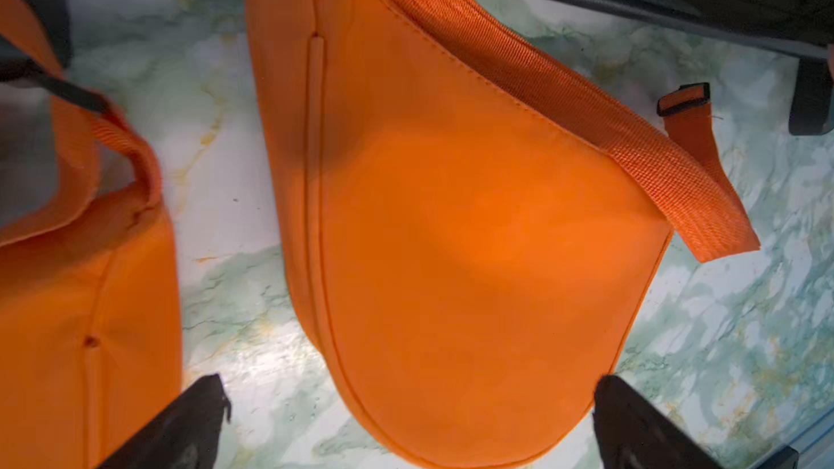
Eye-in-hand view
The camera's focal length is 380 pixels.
How far is the small black buckle located at (697, 101) from the end effector fingertips?
About 281 mm

How far is the orange bag located at (484, 201) from the end effector fingertips?
About 90 mm

